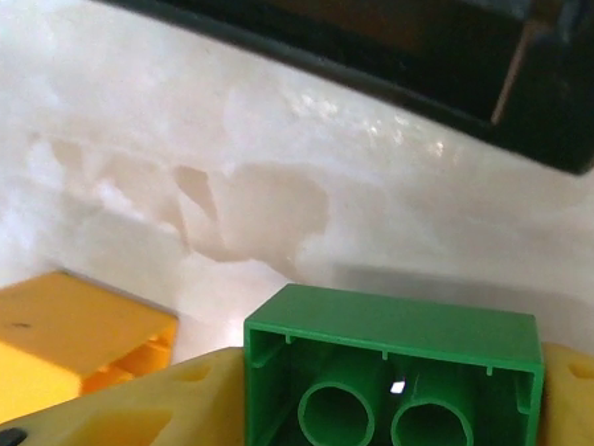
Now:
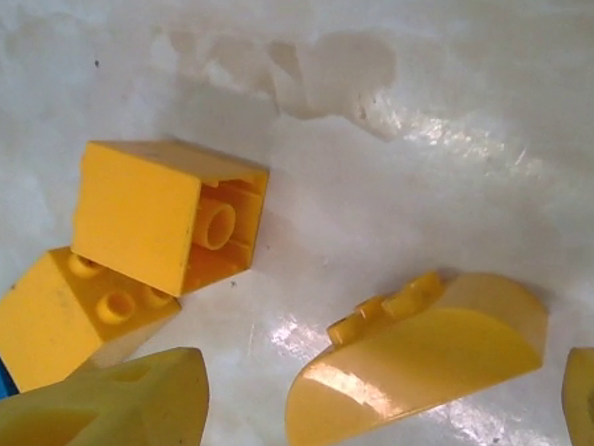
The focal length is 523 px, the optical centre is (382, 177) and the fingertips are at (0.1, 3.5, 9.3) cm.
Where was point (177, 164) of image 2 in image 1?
[53, 349]
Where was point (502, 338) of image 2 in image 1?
out of view
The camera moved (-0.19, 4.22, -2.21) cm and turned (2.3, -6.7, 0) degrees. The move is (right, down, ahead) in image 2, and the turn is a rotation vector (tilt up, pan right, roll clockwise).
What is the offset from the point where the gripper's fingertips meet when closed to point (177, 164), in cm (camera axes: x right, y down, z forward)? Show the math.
In image 1: (53, 349)
Lens distortion: small
With the camera's turn undone = (53, 349) rotated by (-2.3, 6.7, 0) degrees = (129, 361)
Parallax in y = 361 - 164 = 197 px
Pixels from centre = 361 - 177 = 184 px
Depth = (focal length × move down - pixels from centre × move ahead) / parallax = (523 × 4.22 - 184 × (-2.21)) / 197 = (2207.06 - (-406.64)) / 197 = 2613.7 / 197 = 13.3 cm
Right of the camera = (x - centre x) × depth / focal length = (177 - 382) × 13.3 / 523 = -5.2 cm
Down from the camera = (y - centre y) × depth / focal length = (164 - 177) × 13.3 / 523 = -0.3 cm
From the fingertips = (right, down, depth) - fingertips = (-5.2, -0.3, 13.3) - (0.1, 3.5, 9.3) = (-5.3, -3.8, 4.0) cm
Between the fingers? no
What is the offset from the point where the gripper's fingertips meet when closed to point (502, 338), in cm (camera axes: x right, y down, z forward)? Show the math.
In image 1: out of view, so can't triangulate
Estimated depth ≈ 10.4 cm
Right of the camera = (x - centre x) × depth / focal length = (502 - 382) × 10.4 / 523 = 2.4 cm
Down from the camera = (y - centre y) × depth / focal length = (338 - 177) × 10.4 / 523 = 3.2 cm
From the fingertips = (right, down, depth) - fingertips = (2.4, 3.2, 10.4) - (0.1, 3.5, 9.3) = (2.3, -0.3, 1.1) cm
Between the fingers? maybe
